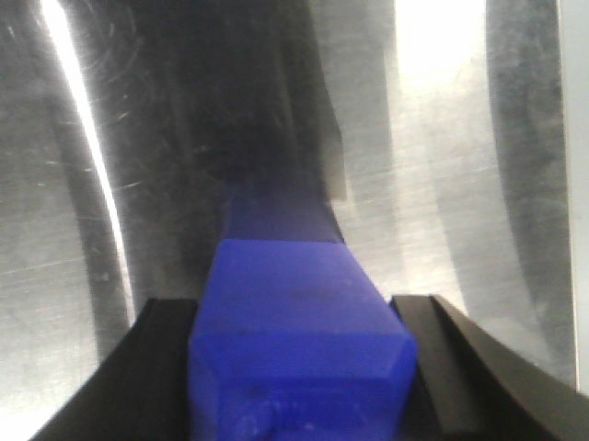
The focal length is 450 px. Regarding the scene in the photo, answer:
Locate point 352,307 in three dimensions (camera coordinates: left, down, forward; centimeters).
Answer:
(-1.2, 2.1, 9.1)

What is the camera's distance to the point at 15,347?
154 millimetres

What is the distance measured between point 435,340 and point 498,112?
0.295 feet

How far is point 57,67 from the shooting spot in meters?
0.14

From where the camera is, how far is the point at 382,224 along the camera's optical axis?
156 millimetres

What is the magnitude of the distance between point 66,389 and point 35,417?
1.6 centimetres

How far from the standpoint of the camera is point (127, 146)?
0.476 feet

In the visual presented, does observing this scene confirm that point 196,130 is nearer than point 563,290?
Yes

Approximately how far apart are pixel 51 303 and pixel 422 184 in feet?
0.43

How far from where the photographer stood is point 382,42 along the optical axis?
0.14 m

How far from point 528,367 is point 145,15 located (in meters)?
0.13

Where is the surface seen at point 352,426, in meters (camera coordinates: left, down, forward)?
(-0.010, 0.037, 0.077)

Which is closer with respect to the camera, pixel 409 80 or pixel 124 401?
pixel 124 401

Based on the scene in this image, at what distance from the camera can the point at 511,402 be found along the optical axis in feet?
0.23

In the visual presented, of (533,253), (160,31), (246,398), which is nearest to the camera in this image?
(246,398)

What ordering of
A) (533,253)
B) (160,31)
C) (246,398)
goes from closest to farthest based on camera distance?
(246,398)
(160,31)
(533,253)

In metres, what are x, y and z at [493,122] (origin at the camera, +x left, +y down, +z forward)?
(-0.066, -0.027, 0.152)

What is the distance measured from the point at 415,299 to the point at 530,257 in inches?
3.10

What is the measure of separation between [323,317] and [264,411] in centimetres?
2.1

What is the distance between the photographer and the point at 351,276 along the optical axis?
11.0 centimetres

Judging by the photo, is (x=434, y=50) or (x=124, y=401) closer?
(x=124, y=401)

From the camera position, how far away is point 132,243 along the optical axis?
0.15m

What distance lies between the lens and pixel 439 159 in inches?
6.03
